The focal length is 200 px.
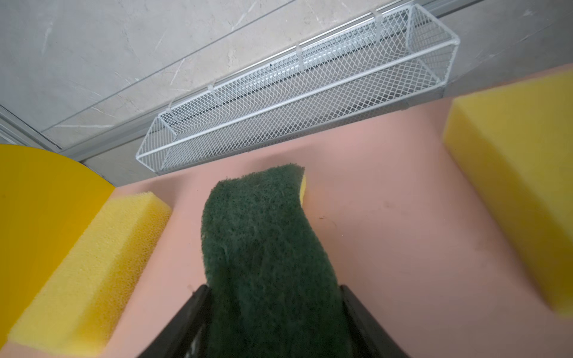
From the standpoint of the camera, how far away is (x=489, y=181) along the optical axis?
9.8cm

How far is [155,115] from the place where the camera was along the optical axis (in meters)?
0.381

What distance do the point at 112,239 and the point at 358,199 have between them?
19.2cm

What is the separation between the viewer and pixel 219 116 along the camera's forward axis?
1.231ft

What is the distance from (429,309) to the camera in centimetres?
8.9

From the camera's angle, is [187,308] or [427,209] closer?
[187,308]

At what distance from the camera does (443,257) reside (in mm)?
98

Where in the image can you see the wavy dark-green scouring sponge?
(263, 236)

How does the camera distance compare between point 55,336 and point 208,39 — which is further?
point 208,39

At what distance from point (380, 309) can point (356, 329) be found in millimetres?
34

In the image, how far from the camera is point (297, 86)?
335 mm

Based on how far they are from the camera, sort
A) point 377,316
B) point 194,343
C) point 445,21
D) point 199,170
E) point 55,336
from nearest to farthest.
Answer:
point 194,343 → point 377,316 → point 55,336 → point 199,170 → point 445,21

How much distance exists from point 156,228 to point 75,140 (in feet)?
1.573

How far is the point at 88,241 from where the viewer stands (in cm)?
17.6

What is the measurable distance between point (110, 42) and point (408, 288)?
0.474 metres

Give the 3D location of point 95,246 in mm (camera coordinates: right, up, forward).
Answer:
(-148, -52, 167)

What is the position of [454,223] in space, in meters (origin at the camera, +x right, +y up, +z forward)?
(0.094, -0.021, 0.105)

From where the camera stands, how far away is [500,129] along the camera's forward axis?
0.095 m
